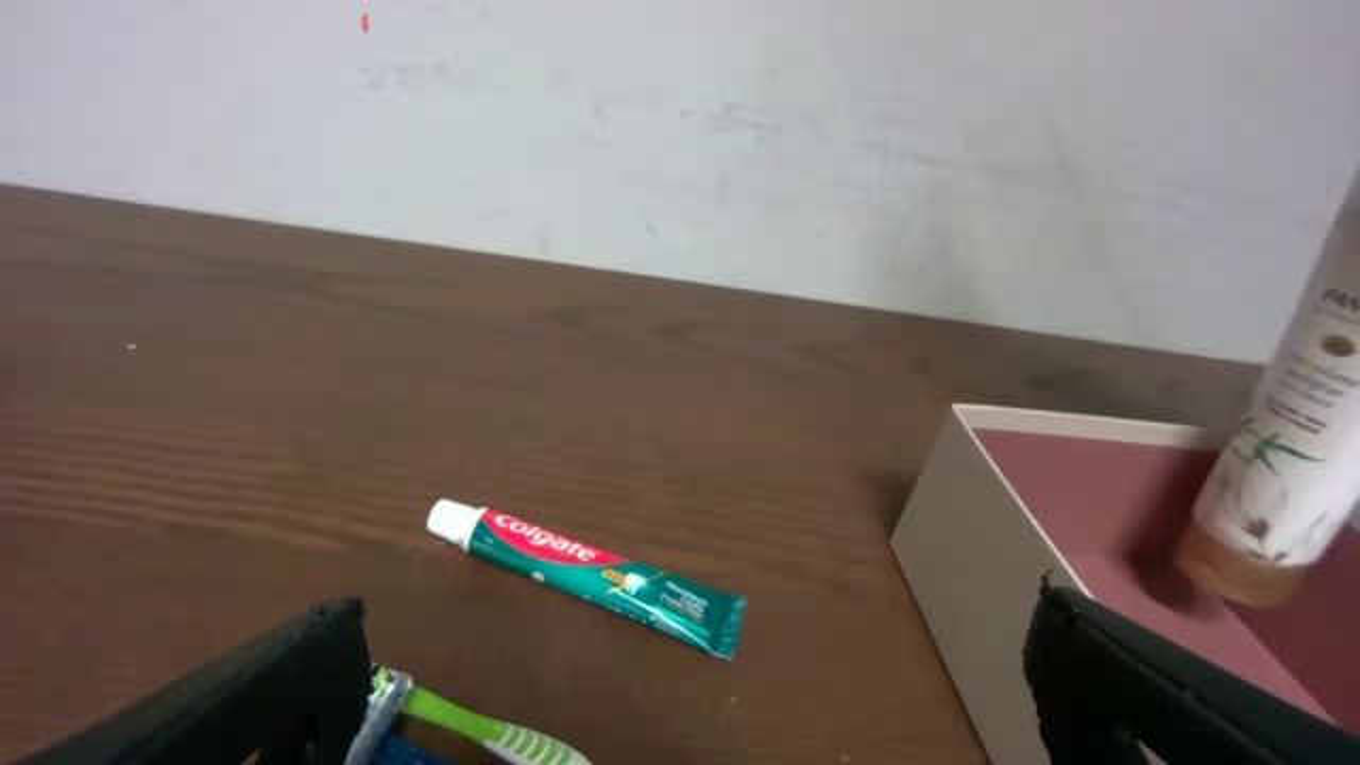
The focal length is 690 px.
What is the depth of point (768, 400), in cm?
47.3
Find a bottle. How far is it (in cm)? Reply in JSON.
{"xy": [1278, 500], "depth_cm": 28.8}
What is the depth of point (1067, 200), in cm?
59.2
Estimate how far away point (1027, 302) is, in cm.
64.7
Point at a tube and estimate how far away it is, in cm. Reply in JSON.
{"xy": [625, 585], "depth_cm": 29.8}
